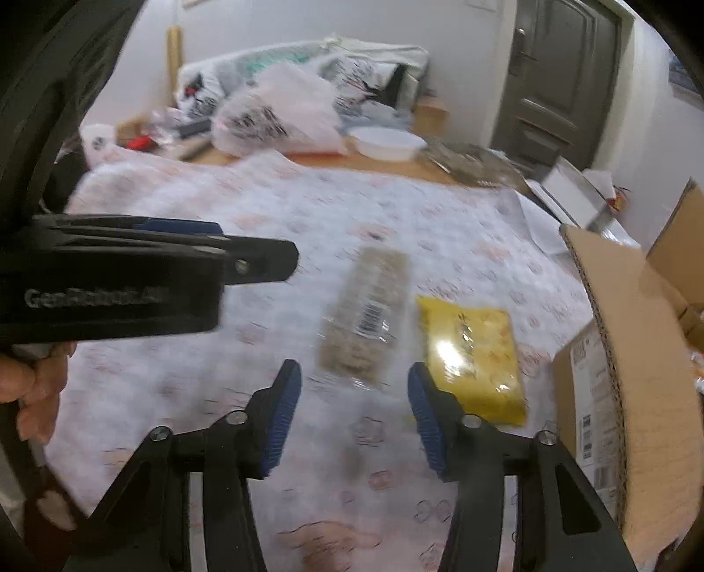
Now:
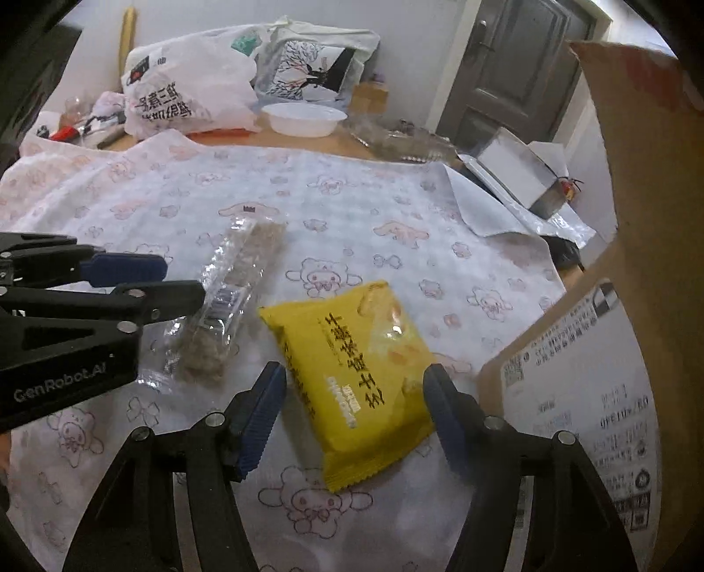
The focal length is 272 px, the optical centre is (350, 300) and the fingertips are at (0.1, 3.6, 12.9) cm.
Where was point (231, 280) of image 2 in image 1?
[375, 296]
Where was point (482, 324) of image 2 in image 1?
[553, 325]
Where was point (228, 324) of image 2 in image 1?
[378, 334]
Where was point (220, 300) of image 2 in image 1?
[369, 314]
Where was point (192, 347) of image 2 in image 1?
[345, 349]
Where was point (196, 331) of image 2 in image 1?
[349, 336]
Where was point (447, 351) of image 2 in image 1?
[532, 343]
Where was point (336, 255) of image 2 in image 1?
[449, 271]
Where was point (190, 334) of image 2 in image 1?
[344, 338]
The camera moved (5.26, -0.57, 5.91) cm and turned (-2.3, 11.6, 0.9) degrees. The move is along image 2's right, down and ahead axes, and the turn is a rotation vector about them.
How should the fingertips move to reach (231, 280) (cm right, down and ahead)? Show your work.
In image 1: (375, 296)
Lens distortion: too large to triangulate
Depth by eye ≈ 15.0 cm
Right of the camera ≈ -7.1 cm
Down from the camera ≈ -1.2 cm
From the fingertips = (right, down, depth) - fingertips = (-7.1, -1.2, 15.0) - (0.1, 3.6, 12.9) = (-7.2, -4.8, 2.1) cm
Between the fingers? no
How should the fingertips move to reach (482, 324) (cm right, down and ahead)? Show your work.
In image 1: (553, 325)
Lens distortion: too large to triangulate
Depth by eye ≈ 18.3 cm
Right of the camera ≈ 9.8 cm
Down from the camera ≈ 1.8 cm
From the fingertips = (right, down, depth) - fingertips = (9.8, 1.8, 18.3) - (0.1, 3.6, 12.9) = (9.7, -1.8, 5.4) cm
Between the fingers? no
